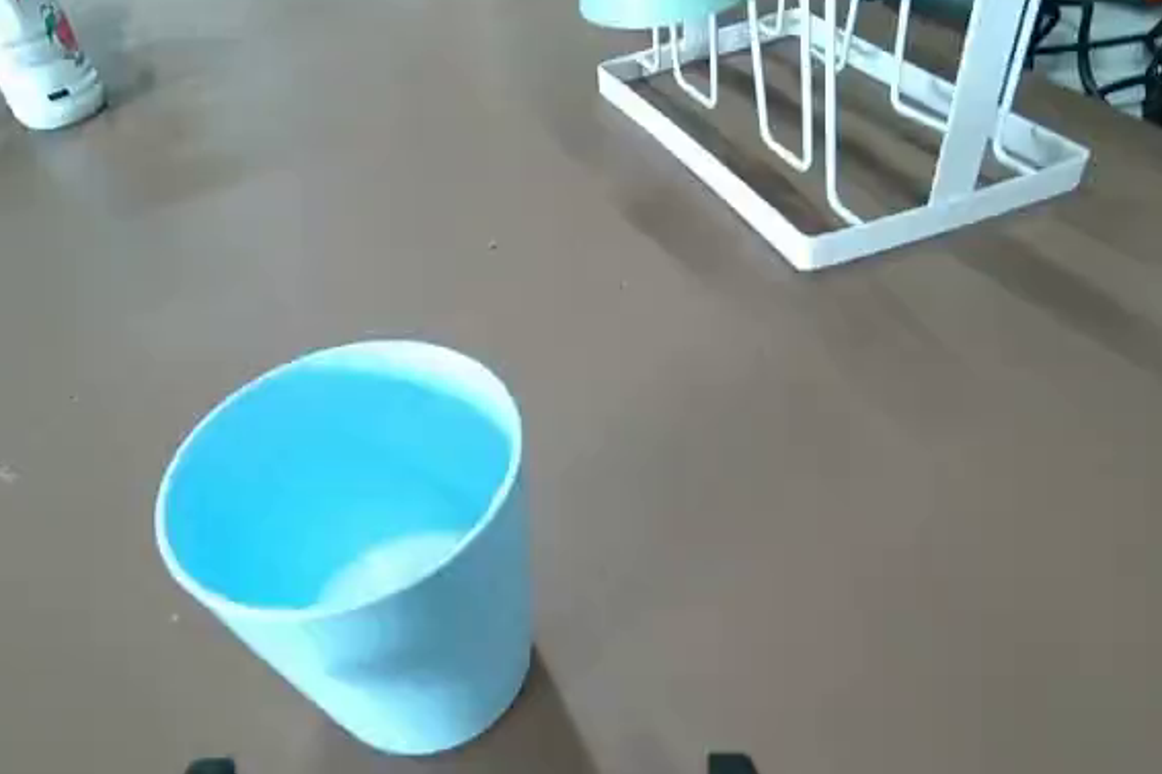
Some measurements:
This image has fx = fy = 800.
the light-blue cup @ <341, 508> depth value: 21 centimeters
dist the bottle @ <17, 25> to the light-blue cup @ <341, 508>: 53 centimeters
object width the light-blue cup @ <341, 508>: 7 centimeters
